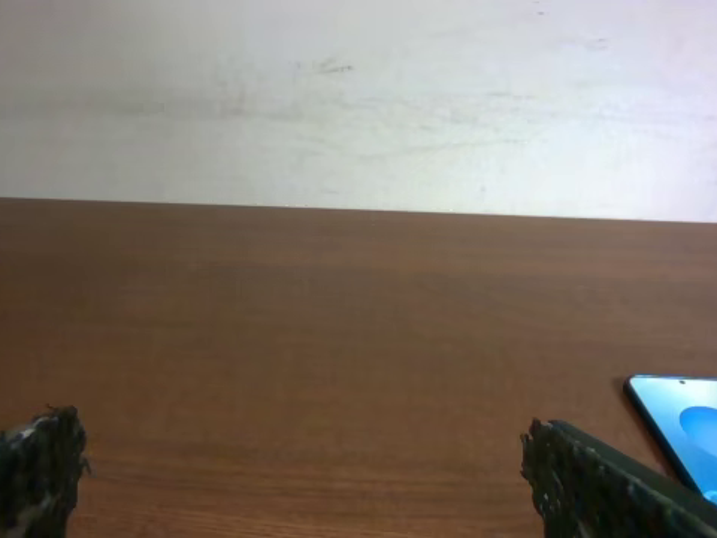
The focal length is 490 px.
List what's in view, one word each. Table, wall, phone, gripper
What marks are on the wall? Faint dark scuffs and smudges
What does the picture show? A mostly bare brown wooden table against a scuffed pale wall, with part of a phone at the right edge and dark gripper fingers in the lower corners.
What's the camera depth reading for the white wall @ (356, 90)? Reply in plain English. About 0.553 meters.
